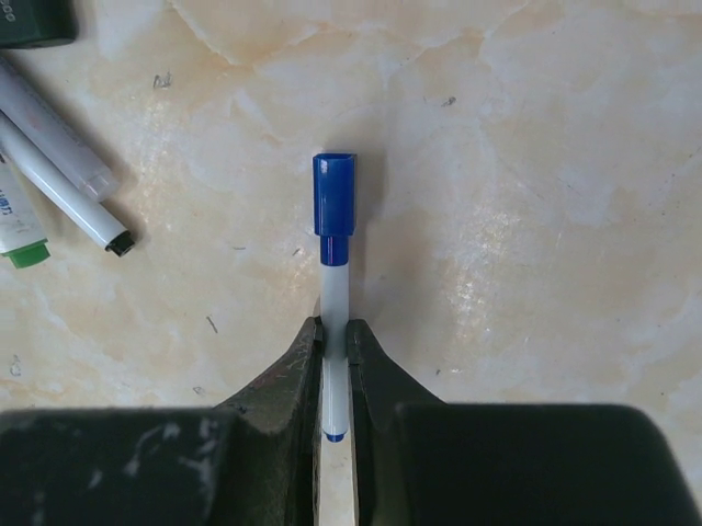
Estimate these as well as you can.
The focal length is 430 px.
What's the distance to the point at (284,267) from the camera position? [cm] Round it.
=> 15
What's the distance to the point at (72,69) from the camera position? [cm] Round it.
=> 13
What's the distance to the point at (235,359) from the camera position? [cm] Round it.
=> 16
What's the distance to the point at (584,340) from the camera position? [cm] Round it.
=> 14
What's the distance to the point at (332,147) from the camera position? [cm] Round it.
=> 13
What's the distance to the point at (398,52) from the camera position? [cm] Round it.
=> 12
